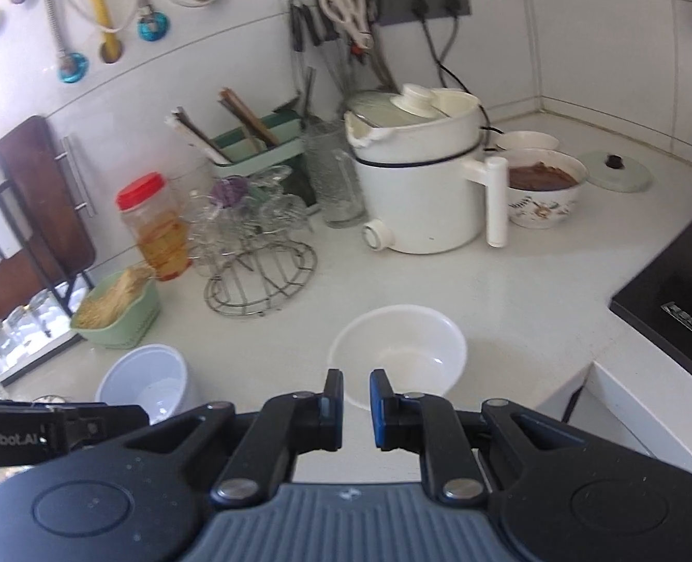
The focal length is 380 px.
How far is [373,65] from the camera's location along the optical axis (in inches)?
22.32

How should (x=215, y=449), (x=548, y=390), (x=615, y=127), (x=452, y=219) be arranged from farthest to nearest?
1. (x=615, y=127)
2. (x=452, y=219)
3. (x=548, y=390)
4. (x=215, y=449)

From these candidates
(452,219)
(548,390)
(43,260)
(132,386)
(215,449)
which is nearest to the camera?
(215,449)

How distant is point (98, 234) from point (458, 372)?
0.667m

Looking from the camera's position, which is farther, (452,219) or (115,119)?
(115,119)

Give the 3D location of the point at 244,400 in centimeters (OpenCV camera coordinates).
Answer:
(-10.6, 12.3, 37.3)

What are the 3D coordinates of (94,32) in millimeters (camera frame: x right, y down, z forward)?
(-420, -414, 431)

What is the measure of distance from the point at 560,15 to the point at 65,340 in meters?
1.247

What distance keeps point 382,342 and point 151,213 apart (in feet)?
1.421

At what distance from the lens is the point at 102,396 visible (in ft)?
1.110

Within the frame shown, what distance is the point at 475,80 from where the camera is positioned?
0.762 meters

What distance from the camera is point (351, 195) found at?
0.555 metres

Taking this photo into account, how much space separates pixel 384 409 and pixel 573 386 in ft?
0.972

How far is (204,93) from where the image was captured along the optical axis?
57.6 cm

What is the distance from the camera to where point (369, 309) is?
0.437 metres

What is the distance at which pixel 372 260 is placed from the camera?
51.2 centimetres

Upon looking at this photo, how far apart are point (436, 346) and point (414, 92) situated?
295 mm

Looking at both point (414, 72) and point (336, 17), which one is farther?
point (414, 72)

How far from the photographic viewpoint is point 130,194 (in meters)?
0.533

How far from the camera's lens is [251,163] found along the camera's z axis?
0.562 meters

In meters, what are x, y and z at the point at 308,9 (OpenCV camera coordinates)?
(-0.064, -0.449, 0.514)

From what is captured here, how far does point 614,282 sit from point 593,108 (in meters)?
0.624

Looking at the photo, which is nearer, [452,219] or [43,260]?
[452,219]
